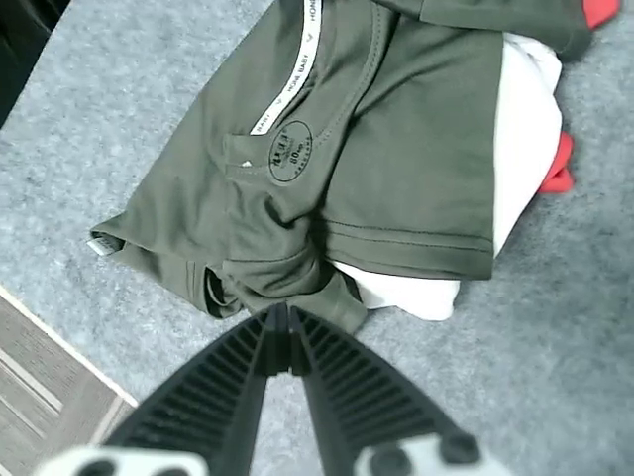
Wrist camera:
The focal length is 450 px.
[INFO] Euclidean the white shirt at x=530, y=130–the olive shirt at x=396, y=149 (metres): 0.059
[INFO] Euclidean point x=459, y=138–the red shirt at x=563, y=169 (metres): 0.061
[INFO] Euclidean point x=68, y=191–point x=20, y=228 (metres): 0.043
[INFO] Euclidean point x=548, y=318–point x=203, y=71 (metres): 0.225
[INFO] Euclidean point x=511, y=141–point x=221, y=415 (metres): 0.162
